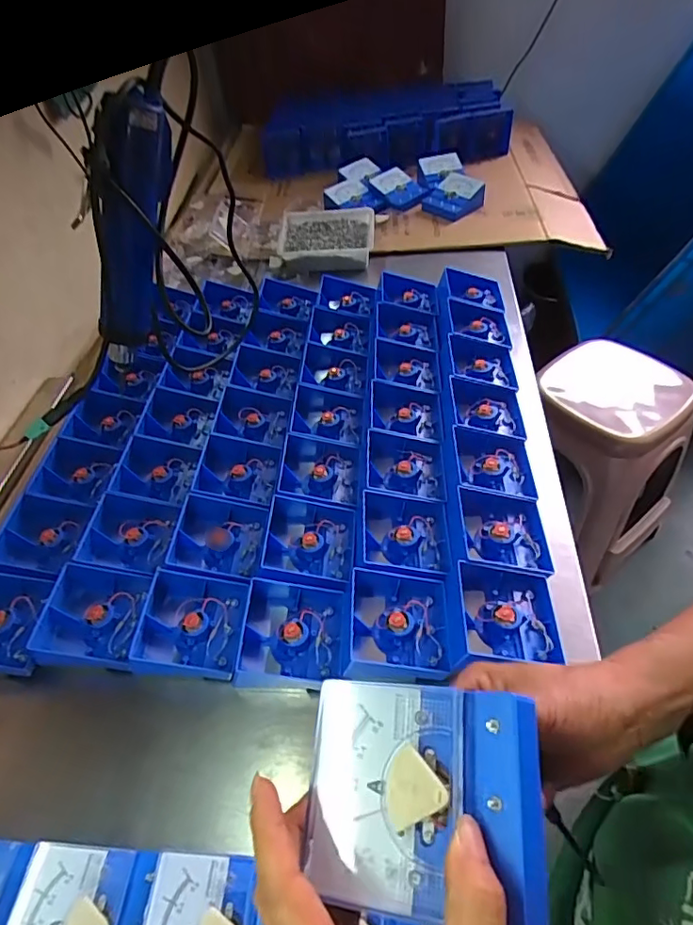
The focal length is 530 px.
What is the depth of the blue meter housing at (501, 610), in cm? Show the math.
Edges: (452, 616), (555, 617)
True size parallel to the image plane ≈ 9.4 cm
Size in the image = √((555 − 452)² + (617 − 616)²) = 103 px
Depth = focal length × true size ÷ size in the image = 530 × 9.4 ÷ 103 = 48.4 cm
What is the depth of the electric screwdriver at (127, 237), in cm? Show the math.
Edges: (136, 79), (118, 346)
True size parallel to the image plane ≈ 22.0 cm
Size in the image = √((136 − 118)² + (346 − 79)²) = 268 px
Depth = focal length × true size ÷ size in the image = 530 × 22.0 ÷ 268 = 43.5 cm
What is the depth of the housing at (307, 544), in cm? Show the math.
Edges: (266, 533), (352, 549)
True size parallel to the image plane ≈ 9.4 cm
Size in the image = √((352 − 266)² + (549 − 533)²) = 87 px
Depth = focal length × true size ÷ size in the image = 530 × 9.4 ÷ 87 = 57.3 cm
